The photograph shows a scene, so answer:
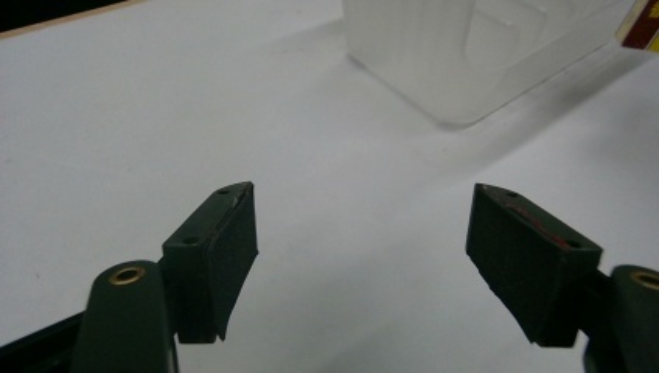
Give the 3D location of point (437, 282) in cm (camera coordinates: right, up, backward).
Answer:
(5.2, -4.6, -16.3)

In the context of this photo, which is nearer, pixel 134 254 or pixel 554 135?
pixel 134 254

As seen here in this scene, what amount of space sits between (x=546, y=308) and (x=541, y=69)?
0.217 meters

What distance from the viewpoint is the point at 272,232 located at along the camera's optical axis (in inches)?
7.15

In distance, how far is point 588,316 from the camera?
0.219 feet

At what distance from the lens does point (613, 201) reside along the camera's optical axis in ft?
0.622

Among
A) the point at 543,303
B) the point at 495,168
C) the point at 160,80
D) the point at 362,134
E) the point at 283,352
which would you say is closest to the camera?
the point at 543,303

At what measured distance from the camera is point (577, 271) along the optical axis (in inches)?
2.62

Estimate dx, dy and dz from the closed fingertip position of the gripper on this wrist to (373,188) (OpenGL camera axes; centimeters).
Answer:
(1.6, 0.6, -8.5)

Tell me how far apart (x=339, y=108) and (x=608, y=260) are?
0.179 m

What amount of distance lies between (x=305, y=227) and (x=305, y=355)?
6.3 centimetres

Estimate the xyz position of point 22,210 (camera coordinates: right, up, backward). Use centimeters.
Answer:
(-17.8, -1.4, -19.4)

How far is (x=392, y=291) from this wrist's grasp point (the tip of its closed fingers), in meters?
0.066

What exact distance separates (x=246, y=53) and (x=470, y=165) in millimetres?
206

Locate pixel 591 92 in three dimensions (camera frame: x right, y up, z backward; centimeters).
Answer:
(19.5, 7.0, -24.9)

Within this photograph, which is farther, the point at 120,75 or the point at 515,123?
the point at 120,75

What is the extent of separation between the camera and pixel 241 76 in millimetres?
270

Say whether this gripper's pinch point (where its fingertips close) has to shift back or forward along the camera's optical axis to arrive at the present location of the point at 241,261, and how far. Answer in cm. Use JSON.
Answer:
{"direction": "back", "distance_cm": 3.0}

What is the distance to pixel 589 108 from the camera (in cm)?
23.9

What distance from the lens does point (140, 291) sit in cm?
5.8

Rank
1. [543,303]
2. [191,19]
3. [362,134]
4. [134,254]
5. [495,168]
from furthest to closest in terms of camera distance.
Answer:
[191,19], [362,134], [495,168], [134,254], [543,303]

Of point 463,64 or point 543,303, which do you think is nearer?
point 543,303

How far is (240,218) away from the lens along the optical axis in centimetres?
8.3

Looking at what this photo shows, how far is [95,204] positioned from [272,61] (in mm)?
169

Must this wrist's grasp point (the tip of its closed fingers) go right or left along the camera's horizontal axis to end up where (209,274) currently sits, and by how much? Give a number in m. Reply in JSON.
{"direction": "left", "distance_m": 0.033}

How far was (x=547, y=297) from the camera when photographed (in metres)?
0.071

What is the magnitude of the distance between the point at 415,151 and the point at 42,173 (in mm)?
237
